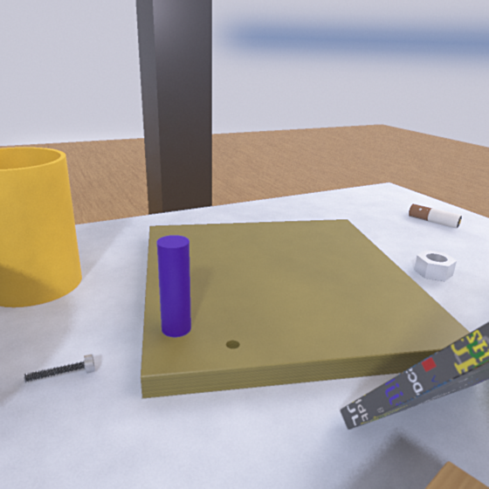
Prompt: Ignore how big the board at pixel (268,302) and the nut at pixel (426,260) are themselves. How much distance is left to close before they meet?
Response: 2.5 centimeters.

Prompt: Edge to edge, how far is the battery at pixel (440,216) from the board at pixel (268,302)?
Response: 8.9 centimeters.

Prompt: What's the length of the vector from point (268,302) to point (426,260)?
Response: 14.4 centimeters.

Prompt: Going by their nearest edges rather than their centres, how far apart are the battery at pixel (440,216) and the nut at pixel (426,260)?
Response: 10.0 centimeters.

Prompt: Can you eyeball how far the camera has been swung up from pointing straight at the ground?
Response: 66 deg.

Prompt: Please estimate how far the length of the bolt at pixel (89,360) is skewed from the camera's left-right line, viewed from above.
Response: 23 deg.

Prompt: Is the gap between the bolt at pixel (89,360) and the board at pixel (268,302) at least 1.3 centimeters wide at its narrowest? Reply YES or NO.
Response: YES.

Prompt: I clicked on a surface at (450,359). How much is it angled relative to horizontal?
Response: 90 deg.

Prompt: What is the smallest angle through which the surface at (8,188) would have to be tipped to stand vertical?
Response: 0 deg.

